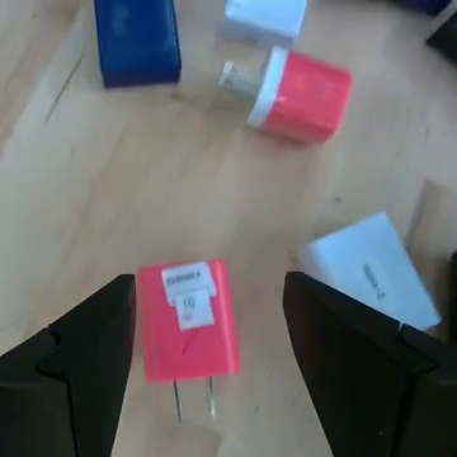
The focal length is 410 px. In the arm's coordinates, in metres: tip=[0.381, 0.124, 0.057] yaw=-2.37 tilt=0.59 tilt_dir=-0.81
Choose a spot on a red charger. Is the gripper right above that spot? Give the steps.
Red charger: at (302, 89)
Going straight down, the gripper lands at: (212, 303)
Offset right in the picture ≈ 0.037 m
Offset up in the picture ≈ 0.083 m
Picture right, in the arm's axes = (cos(yaw), sin(yaw)) = (cos(-2.37), sin(-2.37)) = (-0.717, -0.697)
Picture up, in the arm's axes = (-sin(yaw), cos(yaw)) = (0.697, -0.717)
Move = offset right × picture right + offset up × picture up = 0.037 × (-0.717, -0.697) + 0.083 × (0.697, -0.717) = (0.031, -0.085) m
Target = tip + move = (0.381, 0.124) + (0.031, -0.085) = (0.412, 0.039) m
Distance to move = √(0.031² + (-0.085)²) = 0.090 m
Lined up (within 0.02 m)? 0.090 ≥ 0.02, so no
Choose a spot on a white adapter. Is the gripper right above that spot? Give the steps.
White adapter: at (263, 20)
Going straight down, the gripper lands at: (212, 303)
Offset right in the picture ≈ 0.024 m
Offset up in the picture ≈ 0.123 m
Picture right, in the arm's axes = (cos(yaw), sin(yaw)) = (cos(-2.37), sin(-2.37)) = (-0.717, -0.697)
Picture up, in the arm's axes = (-sin(yaw), cos(yaw)) = (0.697, -0.717)
Move = offset right × picture right + offset up × picture up = 0.024 × (-0.717, -0.697) + 0.123 × (0.697, -0.717) = (0.069, -0.105) m
Target = tip + move = (0.381, 0.124) + (0.069, -0.105) = (0.450, 0.019) m
Distance to move = √(0.069² + (-0.105)²) = 0.126 m
Lined up (within 0.02 m)? 0.126 ≥ 0.02, so no
